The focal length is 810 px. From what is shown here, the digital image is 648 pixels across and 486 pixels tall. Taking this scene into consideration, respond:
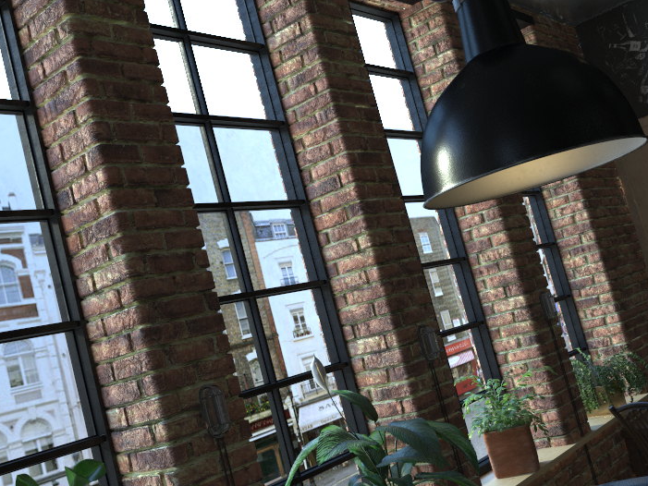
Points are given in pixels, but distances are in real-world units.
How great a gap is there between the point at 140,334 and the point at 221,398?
0.29 m

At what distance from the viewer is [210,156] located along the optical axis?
304 cm

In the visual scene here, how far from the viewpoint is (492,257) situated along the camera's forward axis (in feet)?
13.8

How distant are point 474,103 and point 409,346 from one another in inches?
61.1

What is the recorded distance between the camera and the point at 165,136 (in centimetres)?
247

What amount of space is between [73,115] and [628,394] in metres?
3.98

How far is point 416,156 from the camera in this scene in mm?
4263

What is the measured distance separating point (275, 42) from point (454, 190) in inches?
59.5

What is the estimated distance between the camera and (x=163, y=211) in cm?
237

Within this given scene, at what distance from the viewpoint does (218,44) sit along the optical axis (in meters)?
3.26

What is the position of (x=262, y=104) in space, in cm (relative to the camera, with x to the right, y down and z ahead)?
(-26, -57, 338)

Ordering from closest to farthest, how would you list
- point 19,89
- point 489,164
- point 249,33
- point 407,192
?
point 489,164 → point 19,89 → point 249,33 → point 407,192

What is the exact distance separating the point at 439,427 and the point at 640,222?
3.39m

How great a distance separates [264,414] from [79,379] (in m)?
0.78

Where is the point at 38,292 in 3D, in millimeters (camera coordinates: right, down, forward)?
(-824, 142, 2300)

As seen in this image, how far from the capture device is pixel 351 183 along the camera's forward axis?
10.6ft

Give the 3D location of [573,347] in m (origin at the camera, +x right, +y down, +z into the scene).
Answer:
(1.54, 0.65, 5.14)

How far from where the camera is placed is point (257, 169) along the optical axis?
10.6ft

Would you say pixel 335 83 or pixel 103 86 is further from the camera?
pixel 335 83

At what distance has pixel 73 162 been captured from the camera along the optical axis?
7.63ft

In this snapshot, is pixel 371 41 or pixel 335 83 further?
pixel 371 41

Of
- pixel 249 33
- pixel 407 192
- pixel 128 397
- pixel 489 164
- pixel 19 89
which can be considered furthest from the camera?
pixel 407 192

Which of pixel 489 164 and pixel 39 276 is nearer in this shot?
pixel 489 164
